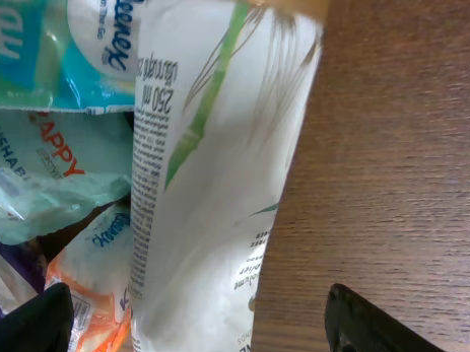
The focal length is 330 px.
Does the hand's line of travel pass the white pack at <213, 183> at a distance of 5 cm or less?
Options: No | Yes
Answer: Yes
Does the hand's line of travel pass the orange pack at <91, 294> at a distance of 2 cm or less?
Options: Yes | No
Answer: No
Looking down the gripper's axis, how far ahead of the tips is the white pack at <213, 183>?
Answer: 0.8 cm
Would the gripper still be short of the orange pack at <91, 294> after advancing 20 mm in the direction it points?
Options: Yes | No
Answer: No
